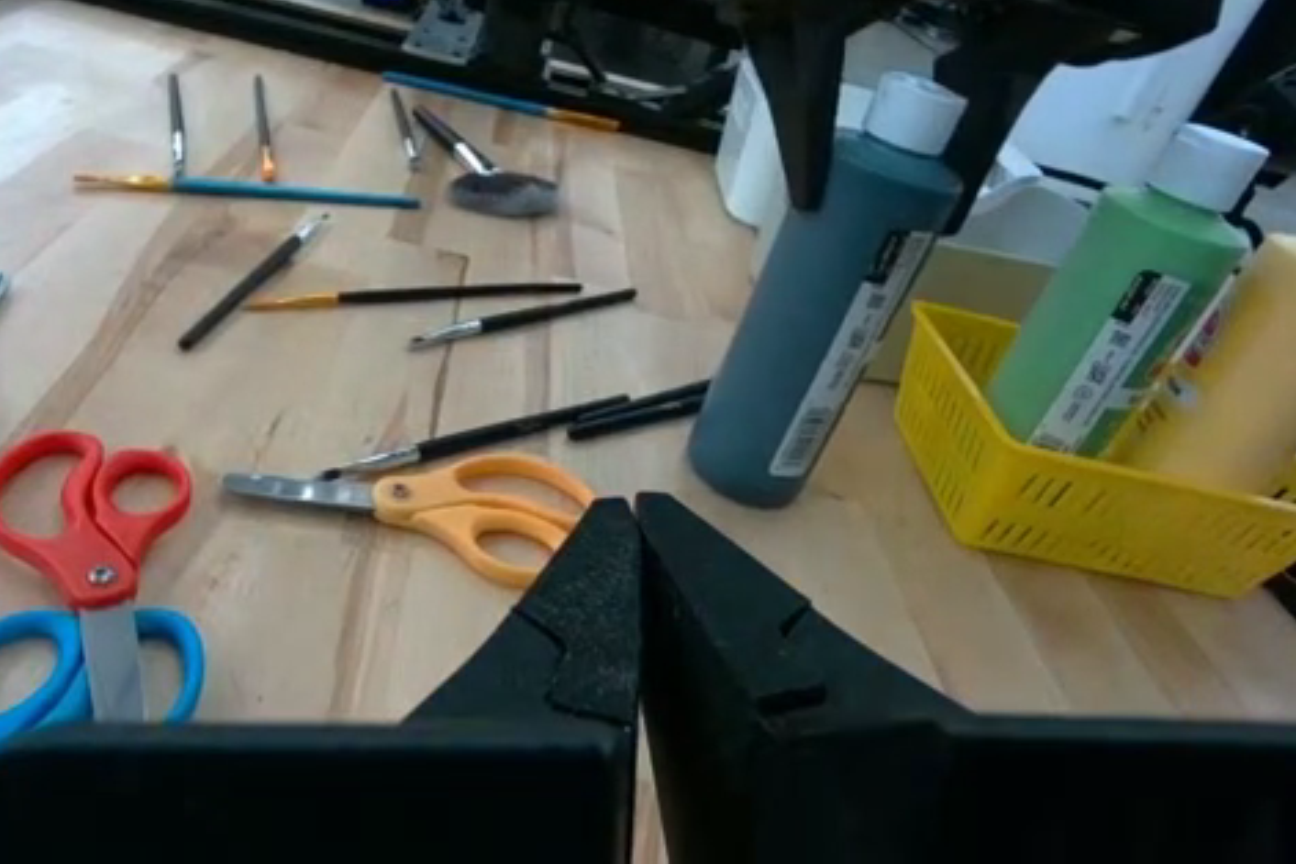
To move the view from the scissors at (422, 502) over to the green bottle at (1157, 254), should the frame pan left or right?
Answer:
Right.
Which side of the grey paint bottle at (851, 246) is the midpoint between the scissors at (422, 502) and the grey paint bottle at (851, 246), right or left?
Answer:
Left.
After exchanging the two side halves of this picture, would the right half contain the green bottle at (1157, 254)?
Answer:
No.
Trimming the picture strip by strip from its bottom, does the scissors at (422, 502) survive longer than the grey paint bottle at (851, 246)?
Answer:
No.
